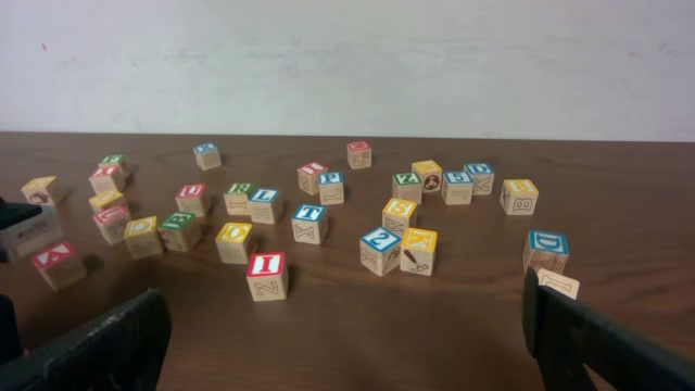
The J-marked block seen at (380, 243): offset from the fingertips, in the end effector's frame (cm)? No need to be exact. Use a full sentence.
The fingertips will meet the J-marked block seen at (380, 243) after a gripper-frame move of 3 cm to the right, 10 cm down and 20 cm forward.

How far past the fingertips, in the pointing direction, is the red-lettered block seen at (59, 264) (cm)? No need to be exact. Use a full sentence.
The axial distance from the jaws to the red-lettered block seen at (59, 264) is 20 cm.

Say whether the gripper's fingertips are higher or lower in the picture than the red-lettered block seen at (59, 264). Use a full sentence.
The gripper's fingertips are lower in the picture.

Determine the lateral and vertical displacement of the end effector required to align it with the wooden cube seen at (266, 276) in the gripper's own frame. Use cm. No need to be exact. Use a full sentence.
The sideways and vertical offset from the gripper's axis to the wooden cube seen at (266, 276) is 7 cm to the left and 11 cm down.

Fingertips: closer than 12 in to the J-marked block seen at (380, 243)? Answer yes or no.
yes

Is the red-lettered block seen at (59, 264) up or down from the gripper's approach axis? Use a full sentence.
For pointing at the red-lettered block seen at (59, 264), the required vertical shift in the tool frame is down.

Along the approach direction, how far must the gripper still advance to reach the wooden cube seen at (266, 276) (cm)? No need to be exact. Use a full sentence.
Along the tool axis, the wooden cube seen at (266, 276) sits beyond the tool tip by 17 cm.

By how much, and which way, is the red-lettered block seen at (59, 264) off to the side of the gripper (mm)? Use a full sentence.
Measured left/right from the fingertips, the red-lettered block seen at (59, 264) sits 270 mm to the left.

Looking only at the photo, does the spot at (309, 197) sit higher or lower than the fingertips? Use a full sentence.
The spot at (309, 197) is higher in the photo.

